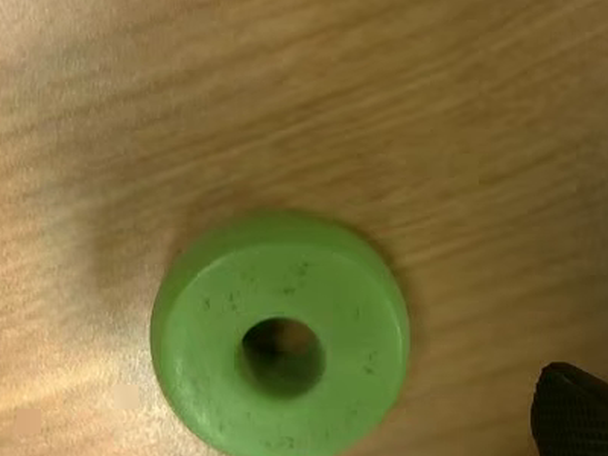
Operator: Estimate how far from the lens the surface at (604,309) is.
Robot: 14.2 cm
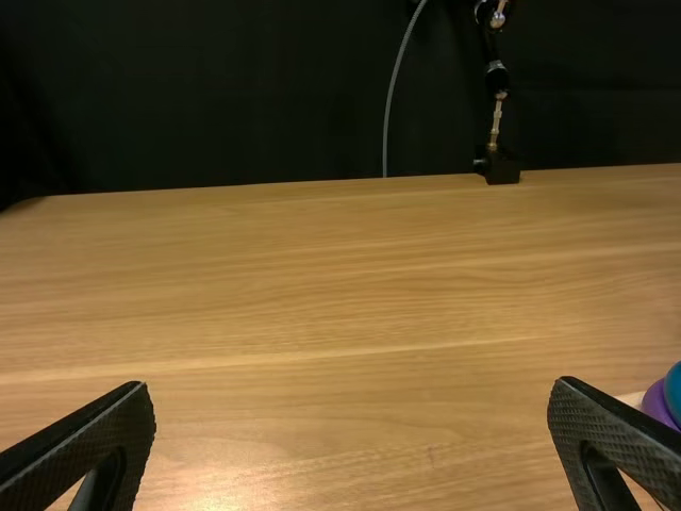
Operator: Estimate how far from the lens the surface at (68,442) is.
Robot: 6.3 cm
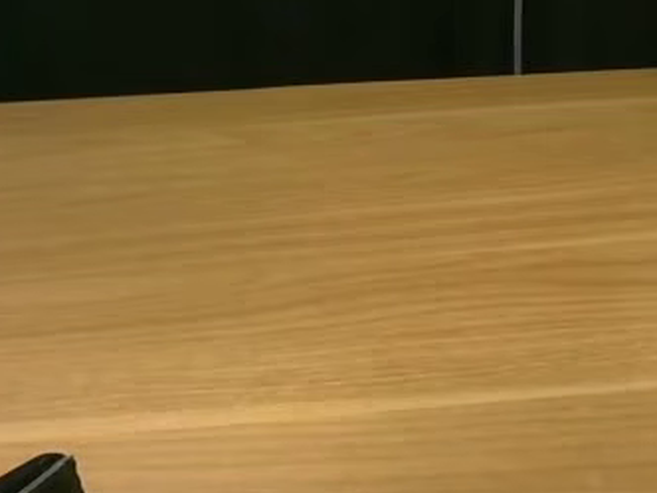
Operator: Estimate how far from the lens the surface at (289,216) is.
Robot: 44.4 cm
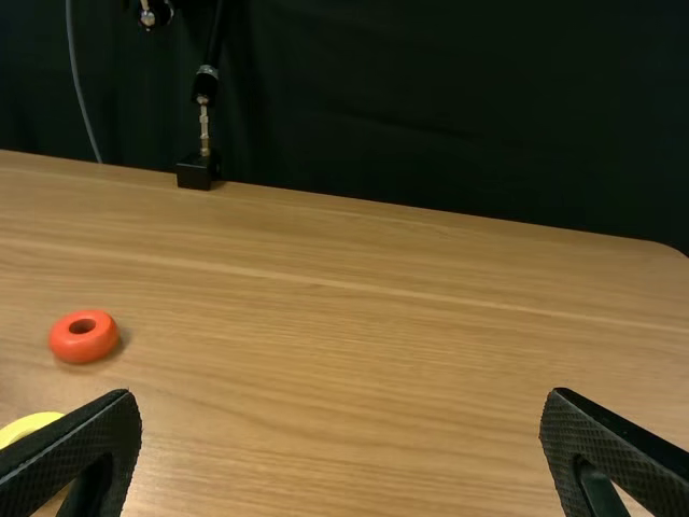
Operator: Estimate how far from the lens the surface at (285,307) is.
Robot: 37.9 cm
